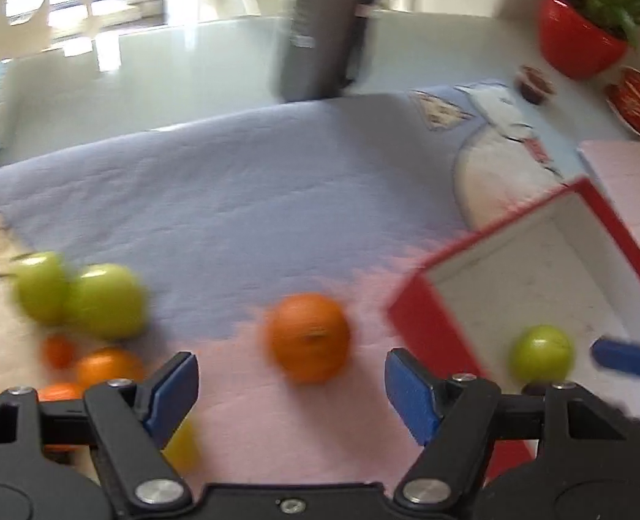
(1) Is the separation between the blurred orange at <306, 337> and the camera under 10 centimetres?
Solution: no
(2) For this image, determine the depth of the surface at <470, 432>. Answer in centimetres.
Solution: The surface at <470, 432> appears at a camera distance of 7.8 centimetres.
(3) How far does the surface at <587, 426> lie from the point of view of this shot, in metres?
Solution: Seen from the camera, the surface at <587, 426> lies at a depth of 0.081 metres.
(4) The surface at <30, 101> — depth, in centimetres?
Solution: Along the camera's viewing axis, the surface at <30, 101> is 38.7 centimetres out.
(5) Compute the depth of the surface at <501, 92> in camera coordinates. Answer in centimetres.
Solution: The estimated depth of the surface at <501, 92> from the camera is 45.8 centimetres.
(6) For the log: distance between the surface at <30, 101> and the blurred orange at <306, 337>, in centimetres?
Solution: Measured point to point, the surface at <30, 101> and the blurred orange at <306, 337> are 38.2 centimetres apart.
